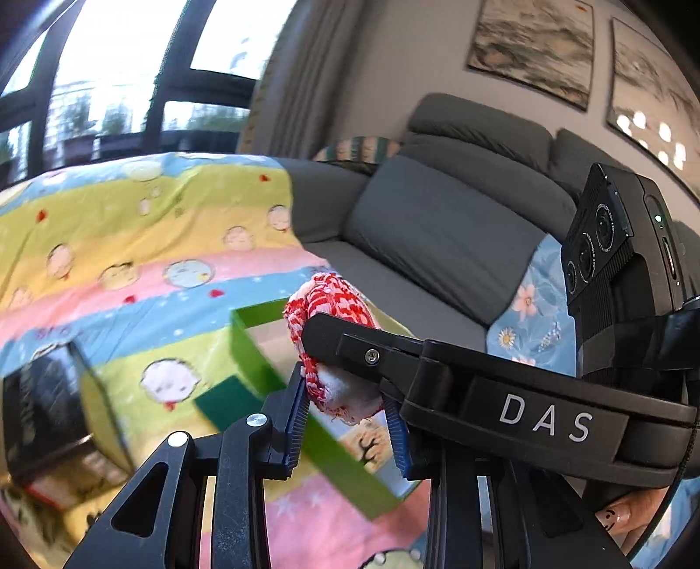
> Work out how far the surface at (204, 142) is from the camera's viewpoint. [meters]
Roughly 0.987 m
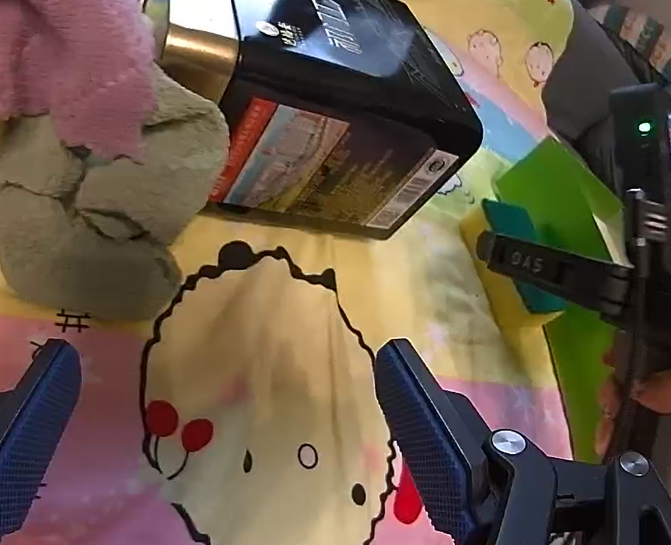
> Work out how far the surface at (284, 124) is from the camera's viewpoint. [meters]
Roughly 0.165 m
